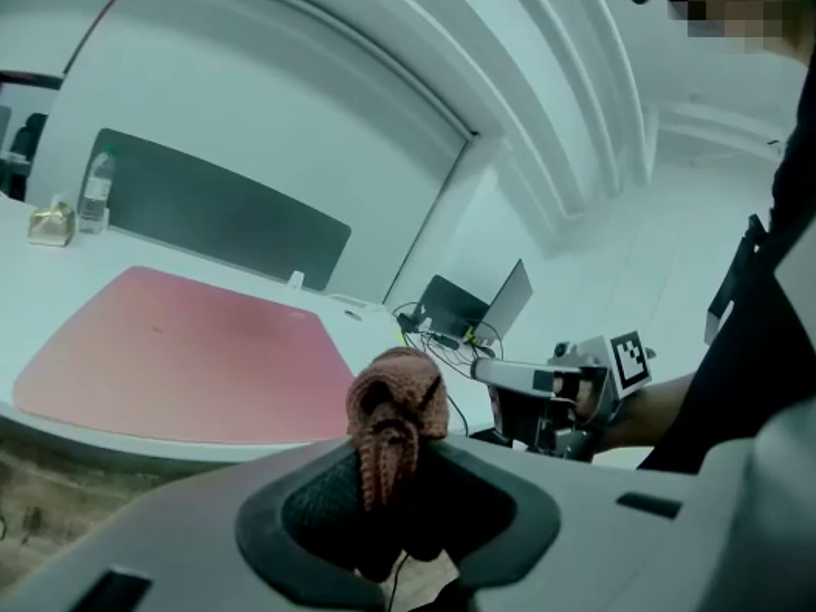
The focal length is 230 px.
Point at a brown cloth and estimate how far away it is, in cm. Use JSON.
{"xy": [397, 402], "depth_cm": 9.1}
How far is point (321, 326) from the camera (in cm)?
54.7
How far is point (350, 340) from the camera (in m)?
0.57
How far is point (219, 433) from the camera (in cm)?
18.6
